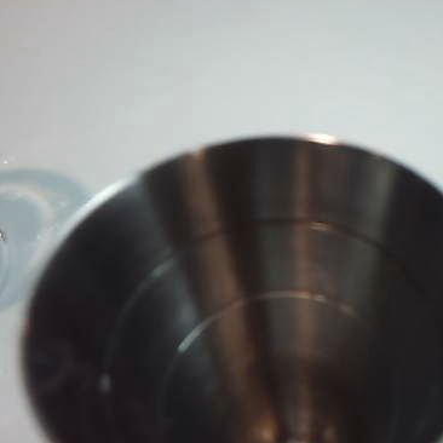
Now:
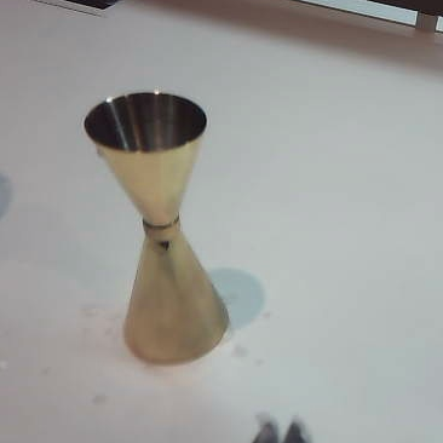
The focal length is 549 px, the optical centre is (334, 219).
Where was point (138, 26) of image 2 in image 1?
out of view
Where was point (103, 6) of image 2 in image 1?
out of view
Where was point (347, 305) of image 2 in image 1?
out of view
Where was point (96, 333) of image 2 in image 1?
out of view
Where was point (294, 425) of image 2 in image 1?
out of view
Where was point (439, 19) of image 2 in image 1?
out of view
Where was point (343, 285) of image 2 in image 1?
out of view
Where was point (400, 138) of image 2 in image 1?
out of view
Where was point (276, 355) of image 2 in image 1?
out of view
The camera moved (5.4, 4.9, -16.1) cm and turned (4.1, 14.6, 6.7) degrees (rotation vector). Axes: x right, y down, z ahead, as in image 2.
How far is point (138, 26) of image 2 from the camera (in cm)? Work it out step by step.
Same point in image 1: out of view, so can't triangulate
Estimated depth ≈ 56.8 cm
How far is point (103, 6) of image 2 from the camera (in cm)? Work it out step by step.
Same point in image 1: out of view, so can't triangulate
Estimated depth ≈ 59.5 cm
